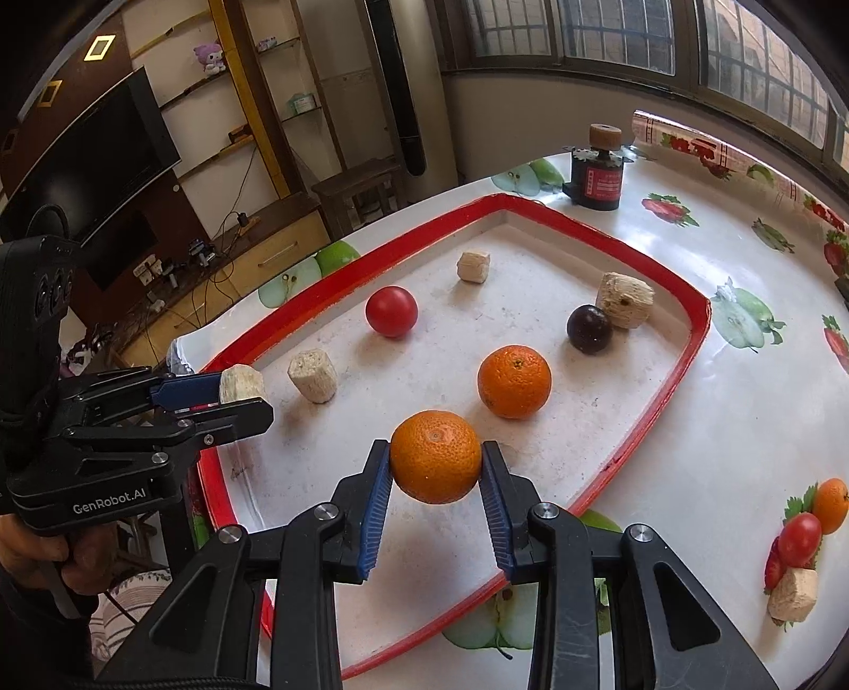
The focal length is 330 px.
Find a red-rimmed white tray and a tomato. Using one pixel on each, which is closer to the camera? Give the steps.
Red-rimmed white tray: pixel (434, 569), depth ≈ 12.5 cm
Tomato: pixel (390, 310), depth ≈ 19.4 cm
Comparison: 12.5 < 19.4
Closer: red-rimmed white tray
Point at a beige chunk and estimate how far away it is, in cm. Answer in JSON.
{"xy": [623, 298], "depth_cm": 16.1}
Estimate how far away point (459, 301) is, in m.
0.22
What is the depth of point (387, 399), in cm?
18.3
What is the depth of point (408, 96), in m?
1.29
